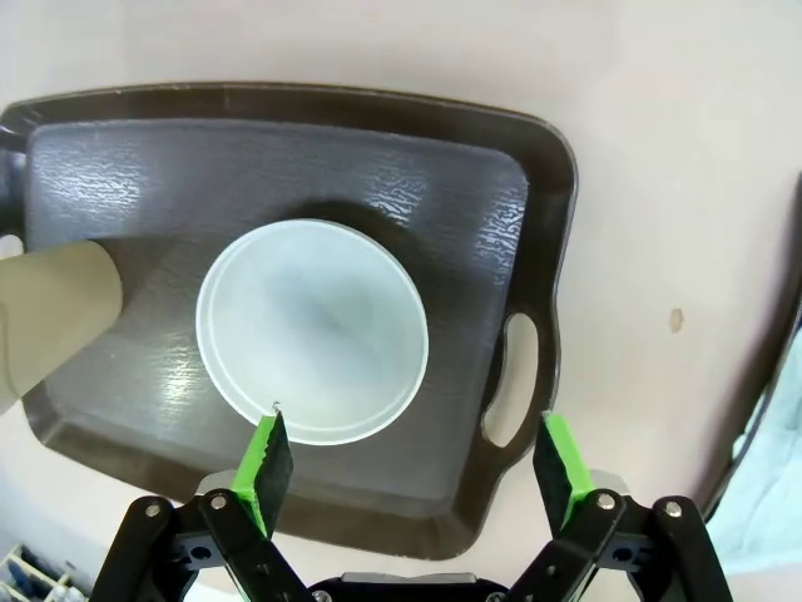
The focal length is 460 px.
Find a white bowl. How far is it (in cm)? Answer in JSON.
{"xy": [310, 319], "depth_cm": 25.5}
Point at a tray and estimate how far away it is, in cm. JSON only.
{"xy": [159, 172], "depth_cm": 24.3}
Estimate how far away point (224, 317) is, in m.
0.225
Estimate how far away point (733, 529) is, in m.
0.287
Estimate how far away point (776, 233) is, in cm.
22.5
